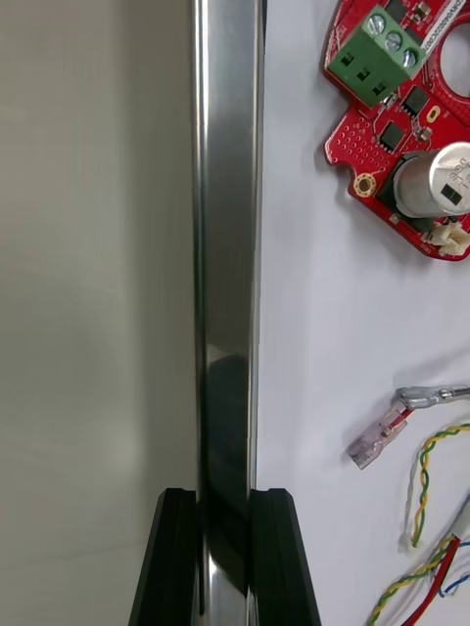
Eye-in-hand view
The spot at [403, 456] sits 18.3cm from the camera.
